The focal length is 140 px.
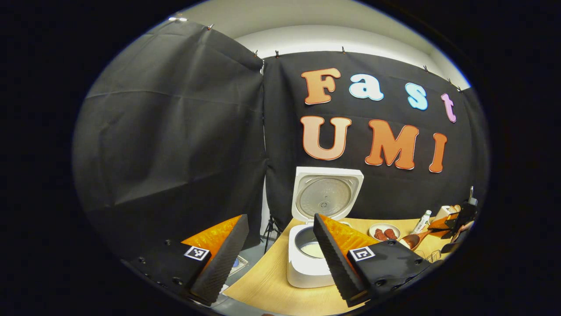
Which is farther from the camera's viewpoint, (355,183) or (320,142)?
(320,142)

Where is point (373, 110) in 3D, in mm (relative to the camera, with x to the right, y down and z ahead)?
(589, -361, 705)

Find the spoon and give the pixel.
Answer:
(414, 239)

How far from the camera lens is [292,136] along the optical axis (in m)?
1.00

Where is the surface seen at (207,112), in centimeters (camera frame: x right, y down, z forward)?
(-35.5, -25.9, 57.1)

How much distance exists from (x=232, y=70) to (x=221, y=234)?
937mm

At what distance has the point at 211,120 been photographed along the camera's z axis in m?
0.60

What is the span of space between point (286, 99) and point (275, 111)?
5.40 inches

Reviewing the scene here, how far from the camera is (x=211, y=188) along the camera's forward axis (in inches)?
24.75

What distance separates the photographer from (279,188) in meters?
1.10

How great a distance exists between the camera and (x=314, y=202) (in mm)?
472

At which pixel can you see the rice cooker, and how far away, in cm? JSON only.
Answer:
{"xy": [316, 253], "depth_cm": 42.6}

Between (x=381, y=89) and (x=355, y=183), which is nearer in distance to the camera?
(x=355, y=183)

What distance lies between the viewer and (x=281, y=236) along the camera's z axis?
23.45 inches

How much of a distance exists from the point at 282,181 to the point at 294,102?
0.69m

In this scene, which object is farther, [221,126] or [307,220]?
[221,126]

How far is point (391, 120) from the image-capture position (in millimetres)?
656

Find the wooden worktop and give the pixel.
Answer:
[280, 281]

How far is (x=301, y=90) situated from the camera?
88.5cm

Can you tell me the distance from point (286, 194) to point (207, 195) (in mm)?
658
